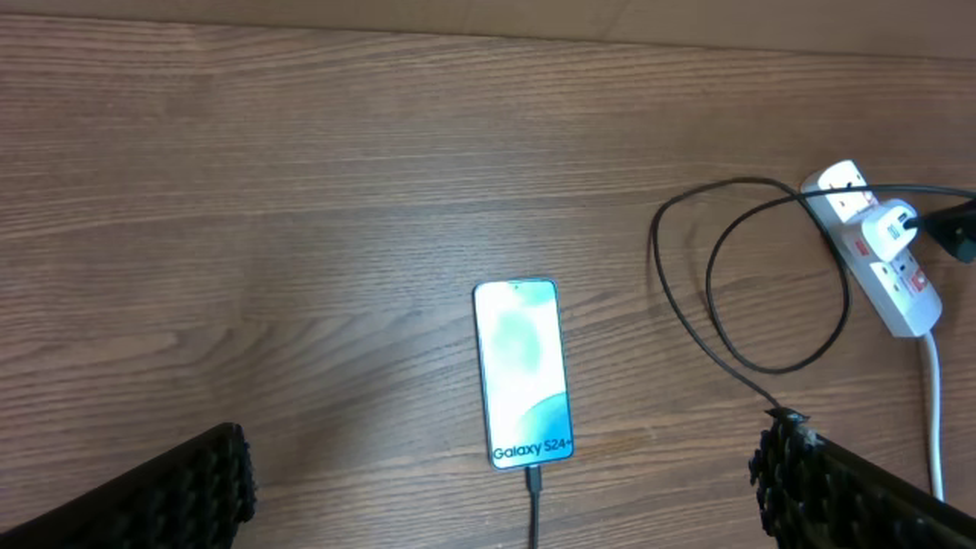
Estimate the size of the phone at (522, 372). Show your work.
Real size ≈ 15.8 cm
Edges: (512, 281), (533, 464)
Apparent size = √((533 − 512)² + (464 − 281)²) = 184 px
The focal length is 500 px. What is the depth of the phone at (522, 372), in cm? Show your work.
Distance from the camera = focal length × real size / apparent size = 500 × 15.8 / 184 = 42.9 cm
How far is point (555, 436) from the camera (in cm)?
42.9
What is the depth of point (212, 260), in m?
0.388
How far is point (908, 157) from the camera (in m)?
0.595
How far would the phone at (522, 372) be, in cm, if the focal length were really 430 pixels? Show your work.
Distance from the camera = focal length × real size / apparent size = 430 × 15.8 / 184 = 36.9 cm
